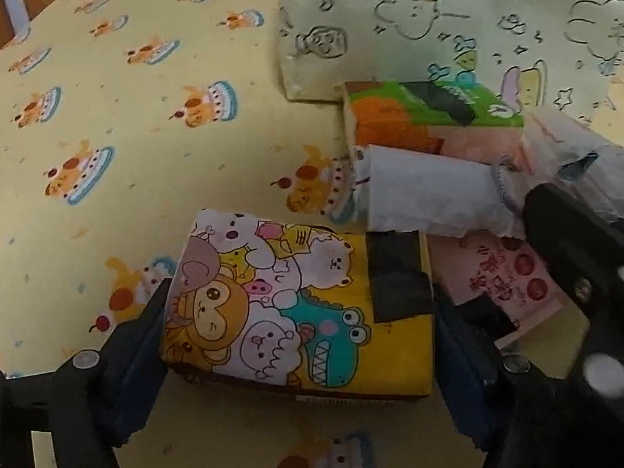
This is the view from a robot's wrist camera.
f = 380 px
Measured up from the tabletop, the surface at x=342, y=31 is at five centimetres.
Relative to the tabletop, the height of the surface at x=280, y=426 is zero centimetres.
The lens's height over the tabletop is twelve centimetres.
